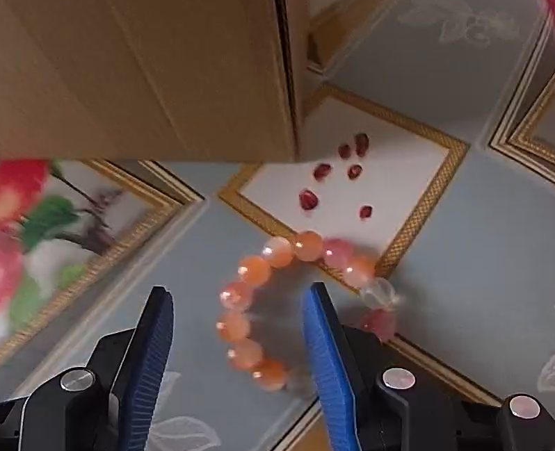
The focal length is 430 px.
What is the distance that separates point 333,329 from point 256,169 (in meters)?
0.08

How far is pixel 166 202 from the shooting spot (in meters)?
0.15

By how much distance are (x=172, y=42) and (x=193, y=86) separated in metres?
0.02

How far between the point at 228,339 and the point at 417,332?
0.06 meters

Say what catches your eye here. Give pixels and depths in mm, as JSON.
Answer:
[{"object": "fruit-print cloth", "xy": [492, 226], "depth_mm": 128}, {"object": "box", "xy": [88, 17], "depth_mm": 92}]

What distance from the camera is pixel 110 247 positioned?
0.15m

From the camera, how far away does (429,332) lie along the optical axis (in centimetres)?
11.9

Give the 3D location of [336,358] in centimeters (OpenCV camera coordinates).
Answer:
(1.3, 2.8, 8.7)

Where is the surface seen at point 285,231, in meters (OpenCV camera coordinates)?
(0.003, 0.002, 0.145)

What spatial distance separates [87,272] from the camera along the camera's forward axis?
0.479 feet

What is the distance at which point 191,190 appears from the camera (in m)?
0.15

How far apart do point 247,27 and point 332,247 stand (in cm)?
7.0

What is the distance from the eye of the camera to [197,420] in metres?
0.12

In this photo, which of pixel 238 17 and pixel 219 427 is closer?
pixel 238 17

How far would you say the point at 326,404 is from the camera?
8.9 centimetres

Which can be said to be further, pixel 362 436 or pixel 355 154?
pixel 355 154

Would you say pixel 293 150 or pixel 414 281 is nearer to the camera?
pixel 414 281

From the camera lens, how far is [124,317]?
13.8cm
